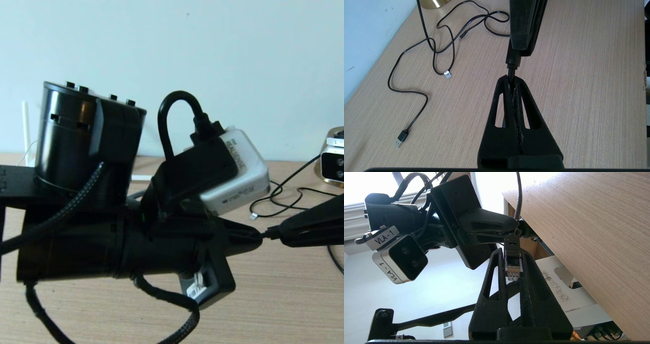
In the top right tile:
(1) Checking: how far is the point at (572, 146) from my camera right now (cm)? Return JSON.
Solution: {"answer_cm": 24.3}
(2) Guess how far the point at (396, 58) is from the lens. [cm] Return JSON.
Solution: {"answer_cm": 37.4}
(3) Depth-wise, which is further back, the point at (407, 52) or the point at (404, 122)? Return JSON.
Solution: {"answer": "point at (407, 52)"}
(4) Distance of the point at (620, 150) from the lens (cm)? Return JSON.
Solution: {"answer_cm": 22.4}
(5) How far is the point at (491, 88) from where the picture was taken (cm)? Return JSON.
Solution: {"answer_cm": 29.1}
